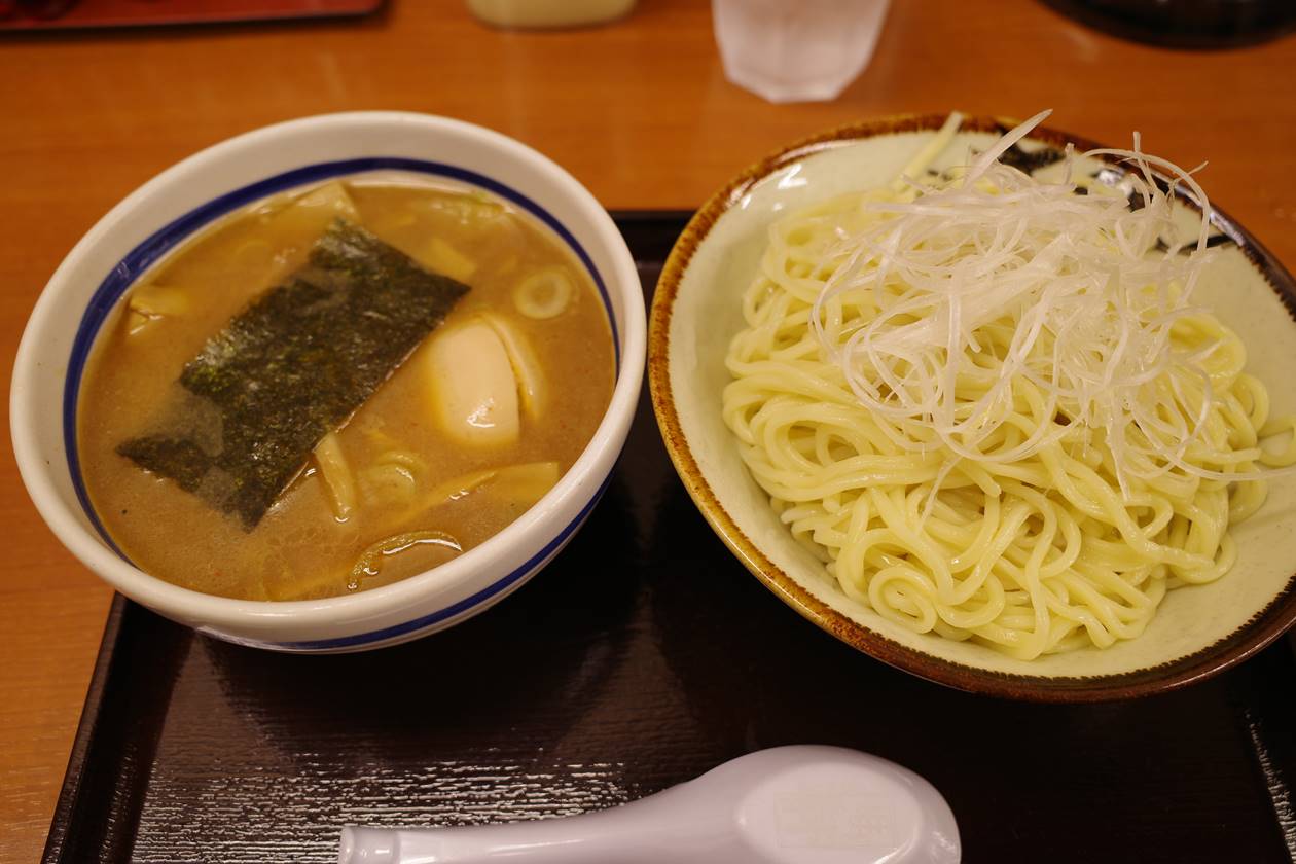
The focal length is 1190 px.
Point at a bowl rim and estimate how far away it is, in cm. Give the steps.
Pixel: (408, 588)
Endpoints: (20, 474), (642, 339)
Size in the image = √((642 − 20)² + (474 − 339)²) = 636 px
Actual size ≈ 15.2 cm
Depth = focal length × actual size / size in the image = 1190 × 15.2 / 636 = 28.4 cm
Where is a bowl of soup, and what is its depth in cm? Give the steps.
Pixel: (333, 383)
Endpoints: (23, 470), (639, 289)
Size in the image = √((639 − 23)² + (470 − 289)²) = 642 px
Actual size ≈ 17.6 cm
Depth = focal length × actual size / size in the image = 1190 × 17.6 / 642 = 32.6 cm
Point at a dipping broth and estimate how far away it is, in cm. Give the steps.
Pixel: (400, 433)
Endpoints: (85, 483), (607, 320)
Size in the image = √((607 − 85)² + (483 − 320)²) = 547 px
Actual size ≈ 14.9 cm
Depth = focal length × actual size / size in the image = 1190 × 14.9 / 547 = 32.4 cm
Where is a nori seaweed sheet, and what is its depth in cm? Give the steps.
Pixel: (293, 372)
Endpoints: (176, 483), (412, 260)
Size in the image = √((412 − 176)² + (483 − 260)²) = 325 px
Actual size ≈ 9.0 cm
Depth = focal length × actual size / size in the image = 1190 × 9.0 / 325 = 33.0 cm
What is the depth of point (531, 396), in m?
0.33
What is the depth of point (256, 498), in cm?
30.8
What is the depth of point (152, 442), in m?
0.32
